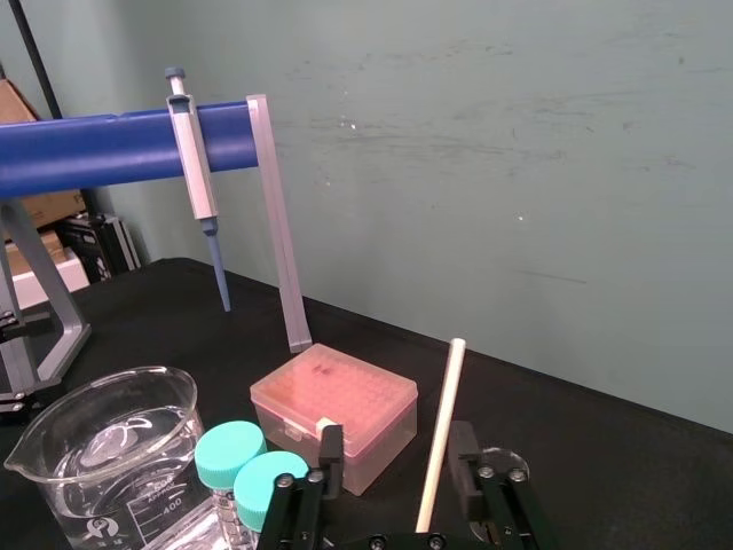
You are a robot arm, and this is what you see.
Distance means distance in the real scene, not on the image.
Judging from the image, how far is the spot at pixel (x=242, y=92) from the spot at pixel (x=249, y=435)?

36.3 inches

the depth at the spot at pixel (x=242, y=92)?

38.5 inches

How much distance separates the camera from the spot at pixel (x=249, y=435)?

9.0 inches

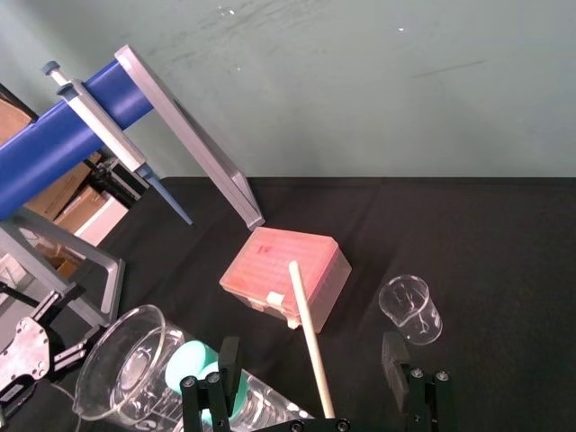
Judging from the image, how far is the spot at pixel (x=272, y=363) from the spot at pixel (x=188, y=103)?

35.9 inches

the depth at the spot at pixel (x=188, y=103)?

41.8 inches

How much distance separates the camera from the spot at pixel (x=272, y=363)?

14.0 inches

